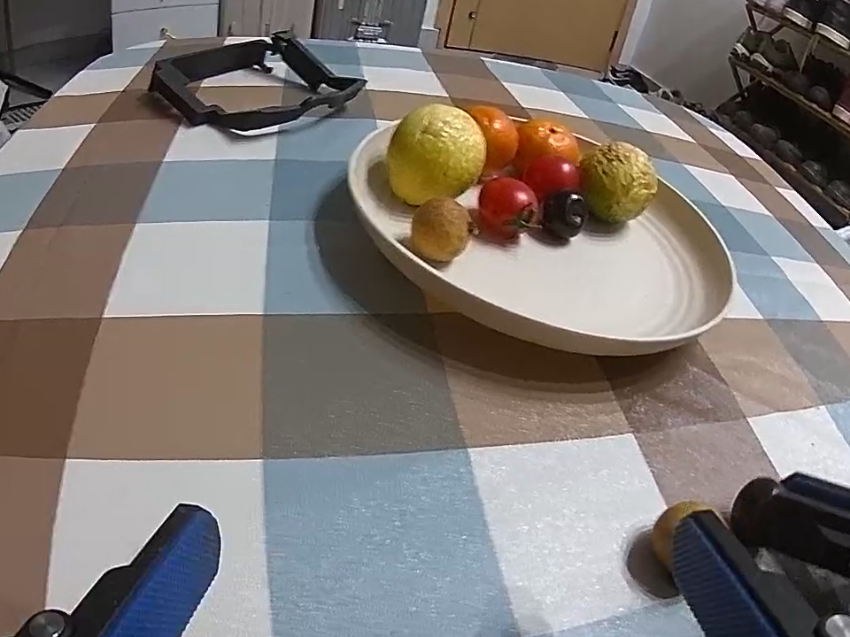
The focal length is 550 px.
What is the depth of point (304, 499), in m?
0.151
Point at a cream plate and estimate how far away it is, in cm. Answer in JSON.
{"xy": [644, 286], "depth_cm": 25.7}
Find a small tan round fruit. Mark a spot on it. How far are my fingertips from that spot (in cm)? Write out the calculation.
Where the fingertips would meet: at (444, 493), depth ≈ 13.1 cm
Small tan round fruit: at (442, 226), depth ≈ 21.8 cm
Forward = object depth - fingertip depth = 21.8 - 13.1 = 8.7 cm
Right of the fingertips ≈ -0.1 cm
Down from the fingertips ≈ -8.6 cm
Total distance = √(forward² + right² + down²) = √(8.7² + (-0.1)² + (-8.6)²) = 12.2 cm
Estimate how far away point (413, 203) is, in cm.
25.5
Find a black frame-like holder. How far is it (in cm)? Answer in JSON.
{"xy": [172, 79], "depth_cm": 29.8}
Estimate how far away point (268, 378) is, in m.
0.178
